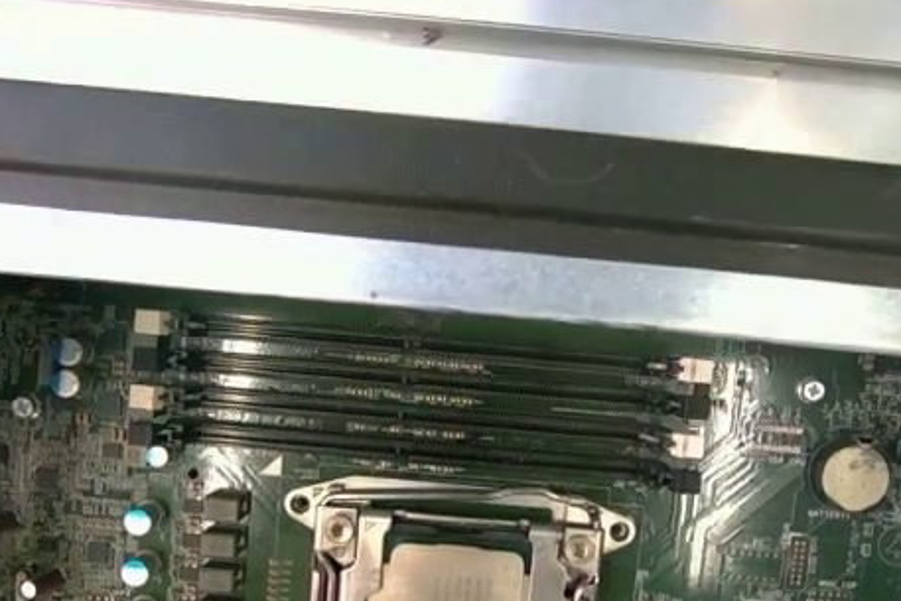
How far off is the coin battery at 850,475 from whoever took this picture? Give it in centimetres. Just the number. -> 22.9
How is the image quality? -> The image is somewhat soft, with bright glare on the metal surfaces.
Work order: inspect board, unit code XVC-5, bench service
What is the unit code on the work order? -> XVC-5
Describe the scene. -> A green circuit board fills the lower part of the view, with a row of long dark slots above a metal-framed processor socket. A round silver coin cell sits on the right, and small cylindrical components line the left. Shiny metal bars and a dark grey band run across the top.
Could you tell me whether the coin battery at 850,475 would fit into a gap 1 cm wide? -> No.
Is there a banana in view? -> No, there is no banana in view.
